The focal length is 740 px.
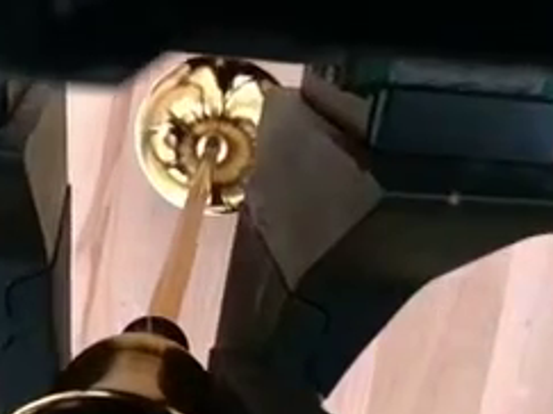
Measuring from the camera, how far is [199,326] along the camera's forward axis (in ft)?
1.186

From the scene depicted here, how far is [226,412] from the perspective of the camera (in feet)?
0.296

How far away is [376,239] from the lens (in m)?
0.088

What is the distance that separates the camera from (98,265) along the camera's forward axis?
0.366m

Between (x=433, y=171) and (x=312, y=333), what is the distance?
27 mm

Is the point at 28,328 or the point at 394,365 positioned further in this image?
the point at 394,365

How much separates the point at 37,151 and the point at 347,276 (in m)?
0.041

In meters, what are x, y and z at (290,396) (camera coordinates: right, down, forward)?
(0.001, 0.023, 0.088)

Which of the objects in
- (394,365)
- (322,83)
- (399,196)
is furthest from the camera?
(394,365)

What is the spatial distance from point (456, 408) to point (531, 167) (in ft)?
0.930

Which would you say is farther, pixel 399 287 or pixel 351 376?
pixel 351 376

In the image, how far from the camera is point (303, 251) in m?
0.096

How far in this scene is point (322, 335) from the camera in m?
0.101

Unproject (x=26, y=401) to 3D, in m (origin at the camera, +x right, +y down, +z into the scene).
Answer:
(-0.036, 0.028, 0.099)

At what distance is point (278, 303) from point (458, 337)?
0.273 meters

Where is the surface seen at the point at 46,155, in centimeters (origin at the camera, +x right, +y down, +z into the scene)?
(-2.8, -0.6, 8.8)

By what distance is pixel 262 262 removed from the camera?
11.0cm

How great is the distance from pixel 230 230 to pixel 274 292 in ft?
0.857

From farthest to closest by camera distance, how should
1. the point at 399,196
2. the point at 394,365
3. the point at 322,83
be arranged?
the point at 394,365 > the point at 322,83 > the point at 399,196

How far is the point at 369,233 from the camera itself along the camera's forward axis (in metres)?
0.087

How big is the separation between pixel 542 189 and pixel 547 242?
286mm

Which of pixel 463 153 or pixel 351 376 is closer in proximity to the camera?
pixel 463 153

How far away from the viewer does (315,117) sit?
107 millimetres
